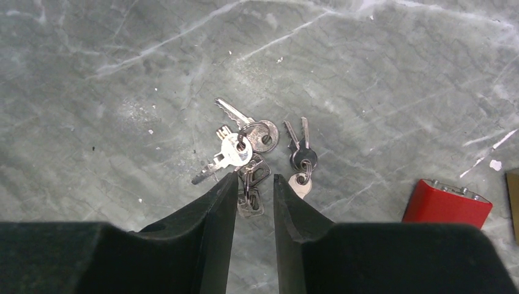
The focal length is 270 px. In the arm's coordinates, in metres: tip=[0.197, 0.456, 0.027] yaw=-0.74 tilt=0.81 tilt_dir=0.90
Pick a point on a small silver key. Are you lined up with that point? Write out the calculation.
Small silver key: at (235, 155)
Spot straight below the gripper: (256, 174)
Offset right in the image ~ -0.014 m
Offset up in the image ~ 0.012 m
Image right, in the arm's axes = (cos(yaw), sin(yaw)) = (cos(-0.74), sin(-0.74)) = (0.738, -0.674)
Image up, in the arm's axes = (-sin(yaw), cos(yaw)) = (0.674, 0.738)
Move = offset right * image right + offset up * image up = -0.014 * (0.738, -0.674) + 0.012 * (0.674, 0.738) = (-0.002, 0.018) m
Goal = tip + move = (0.197, 0.456) + (-0.002, 0.018) = (0.195, 0.474) m
Distance to move = sqrt((-0.002)**2 + 0.018**2) = 0.018 m
Lined up (within 0.02 m)? 0.018 < 0.02, so yes
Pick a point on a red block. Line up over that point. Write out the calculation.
Red block: at (442, 203)
Spot straight below the gripper: (256, 174)
Offset right in the image ~ 0.100 m
Offset up in the image ~ -0.012 m
Image right, in the arm's axes = (cos(yaw), sin(yaw)) = (cos(-0.74), sin(-0.74)) = (0.738, -0.674)
Image up, in the arm's axes = (-sin(yaw), cos(yaw)) = (0.674, 0.738)
Move = offset right * image right + offset up * image up = 0.100 * (0.738, -0.674) + (-0.012) * (0.674, 0.738) = (0.066, -0.076) m
Goal = tip + move = (0.197, 0.456) + (0.066, -0.076) = (0.263, 0.380) m
Distance to move = sqrt(0.066**2 + (-0.076)**2) = 0.101 m
Lined up before moving (within 0.02 m)? 0.101 >= 0.02, so no
